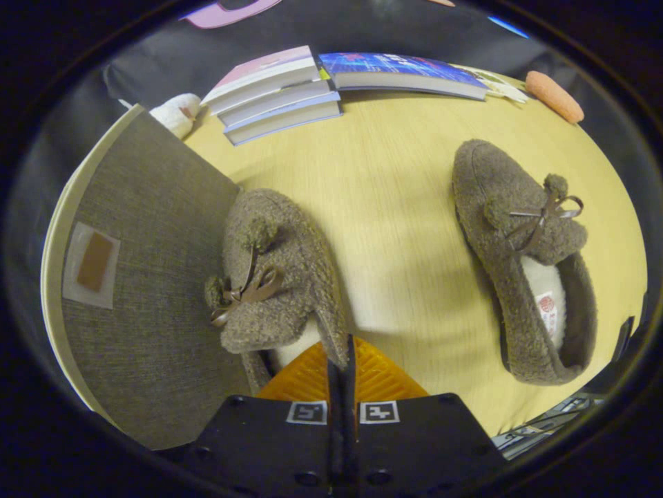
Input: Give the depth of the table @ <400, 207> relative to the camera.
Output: approx. 202mm
